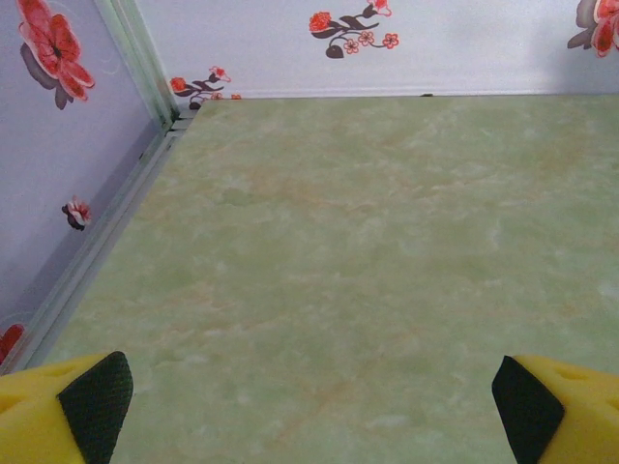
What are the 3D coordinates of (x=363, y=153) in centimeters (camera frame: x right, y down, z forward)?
(6.6, -9.7, 46.8)

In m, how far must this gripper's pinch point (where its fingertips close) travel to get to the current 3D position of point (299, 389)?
0.22

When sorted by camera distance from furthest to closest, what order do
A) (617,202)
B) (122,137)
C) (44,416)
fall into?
(122,137) > (617,202) > (44,416)

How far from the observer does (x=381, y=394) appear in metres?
0.28

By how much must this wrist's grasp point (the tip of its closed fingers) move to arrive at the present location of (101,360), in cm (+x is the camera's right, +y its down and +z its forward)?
(-4.7, -0.2, -1.2)

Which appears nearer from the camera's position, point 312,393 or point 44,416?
point 44,416

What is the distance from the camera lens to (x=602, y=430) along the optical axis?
61 millimetres

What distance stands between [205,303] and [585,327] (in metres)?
0.32

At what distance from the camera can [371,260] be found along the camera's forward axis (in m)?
0.36

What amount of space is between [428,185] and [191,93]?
403 mm

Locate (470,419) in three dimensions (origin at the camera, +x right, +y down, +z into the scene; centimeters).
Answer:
(11.3, 13.2, 26.5)

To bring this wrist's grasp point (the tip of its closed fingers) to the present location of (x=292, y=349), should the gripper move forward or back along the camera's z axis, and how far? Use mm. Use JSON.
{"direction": "forward", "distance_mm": 219}

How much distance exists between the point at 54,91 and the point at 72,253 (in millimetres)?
192

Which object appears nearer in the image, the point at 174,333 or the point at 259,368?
the point at 259,368

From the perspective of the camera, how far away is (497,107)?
49.7cm

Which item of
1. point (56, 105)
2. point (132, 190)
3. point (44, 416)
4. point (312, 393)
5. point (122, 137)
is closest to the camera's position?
point (44, 416)

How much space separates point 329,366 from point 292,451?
66 mm

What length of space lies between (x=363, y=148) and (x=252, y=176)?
0.463 ft

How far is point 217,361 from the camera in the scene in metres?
0.31

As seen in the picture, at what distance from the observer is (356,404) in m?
0.28

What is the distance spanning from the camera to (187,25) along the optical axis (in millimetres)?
519

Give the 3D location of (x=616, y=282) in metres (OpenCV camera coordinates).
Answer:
(0.260, 0.043, 0.319)

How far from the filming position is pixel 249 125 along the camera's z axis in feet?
1.76

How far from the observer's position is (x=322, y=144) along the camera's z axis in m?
0.49

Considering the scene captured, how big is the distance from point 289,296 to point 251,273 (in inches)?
1.86

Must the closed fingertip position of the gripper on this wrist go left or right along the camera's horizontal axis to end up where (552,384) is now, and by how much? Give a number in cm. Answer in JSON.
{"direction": "right", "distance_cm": 4.6}
